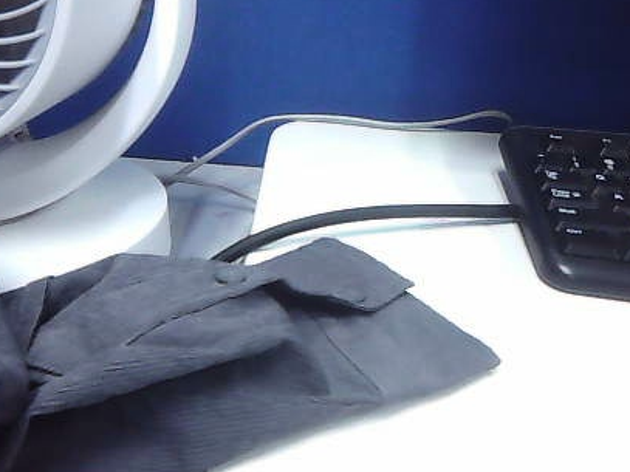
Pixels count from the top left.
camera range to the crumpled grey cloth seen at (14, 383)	177 mm
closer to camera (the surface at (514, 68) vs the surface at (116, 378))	the surface at (116, 378)
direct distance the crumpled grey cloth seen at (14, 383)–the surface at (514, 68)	468 mm
